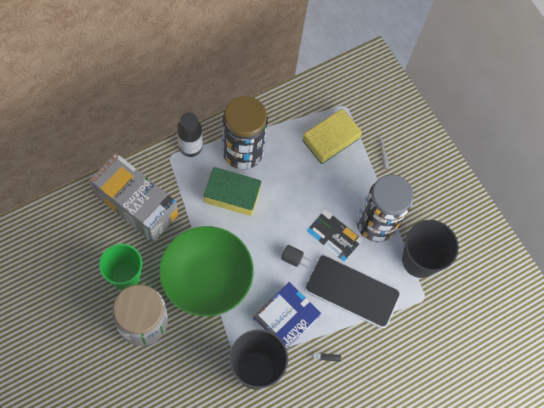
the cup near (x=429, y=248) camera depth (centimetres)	147
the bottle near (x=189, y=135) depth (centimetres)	143
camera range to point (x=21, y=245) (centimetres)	143
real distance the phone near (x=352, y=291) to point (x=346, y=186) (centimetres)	19
